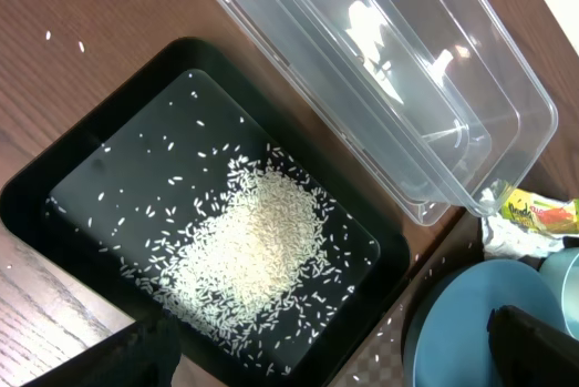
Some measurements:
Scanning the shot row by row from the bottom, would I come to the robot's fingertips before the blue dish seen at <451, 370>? No.
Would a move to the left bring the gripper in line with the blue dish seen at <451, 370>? No.
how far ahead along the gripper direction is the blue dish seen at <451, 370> The blue dish seen at <451, 370>: 199 mm.
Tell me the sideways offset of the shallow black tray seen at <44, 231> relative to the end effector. Best guess: 209 mm to the left.
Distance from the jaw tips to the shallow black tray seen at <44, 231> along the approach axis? Around 152 mm forward.
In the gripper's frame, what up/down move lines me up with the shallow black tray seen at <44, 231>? It's 62 mm down in the gripper's frame.
